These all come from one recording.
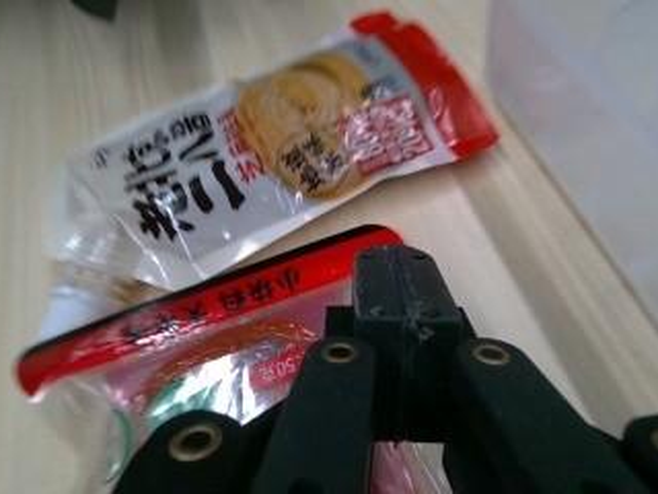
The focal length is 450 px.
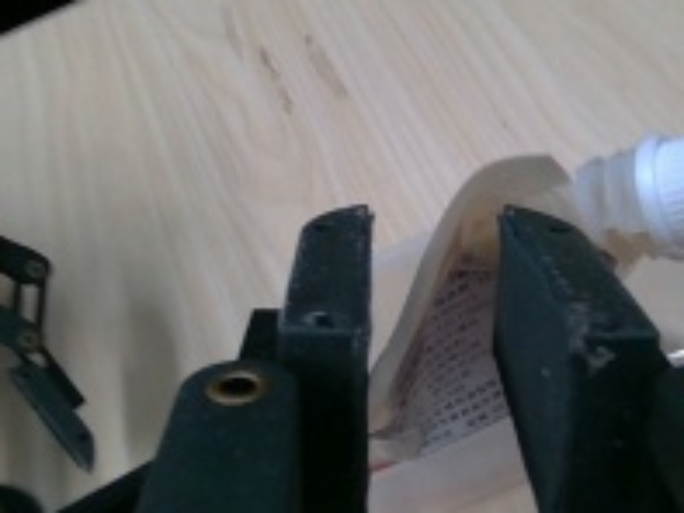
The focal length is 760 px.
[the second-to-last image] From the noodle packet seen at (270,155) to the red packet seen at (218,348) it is 67 mm.
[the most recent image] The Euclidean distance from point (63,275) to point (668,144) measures 287 mm.
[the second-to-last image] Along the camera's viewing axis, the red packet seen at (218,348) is 124 mm out.
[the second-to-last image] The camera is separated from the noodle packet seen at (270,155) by 153 mm.
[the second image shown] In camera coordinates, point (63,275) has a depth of 339 mm.
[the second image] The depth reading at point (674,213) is 109 mm.
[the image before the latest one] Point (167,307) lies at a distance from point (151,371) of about 19 mm.
